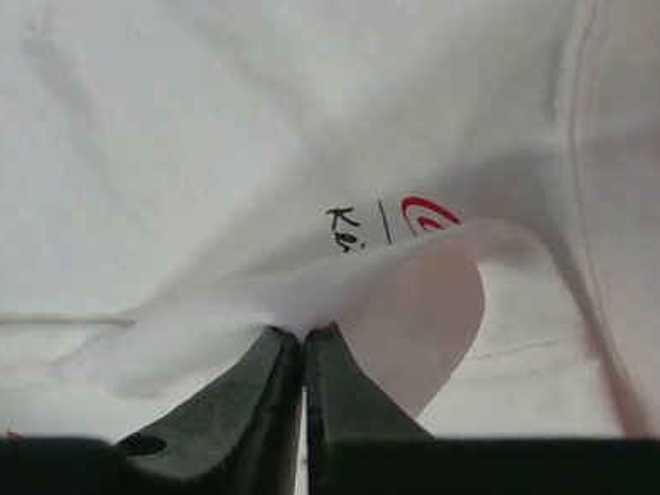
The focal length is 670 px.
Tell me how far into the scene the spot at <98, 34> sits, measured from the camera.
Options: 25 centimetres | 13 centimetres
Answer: 25 centimetres
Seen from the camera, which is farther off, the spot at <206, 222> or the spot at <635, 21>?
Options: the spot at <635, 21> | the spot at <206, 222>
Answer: the spot at <206, 222>
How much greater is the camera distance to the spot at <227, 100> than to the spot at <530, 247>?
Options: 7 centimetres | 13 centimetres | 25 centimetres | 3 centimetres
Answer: 3 centimetres
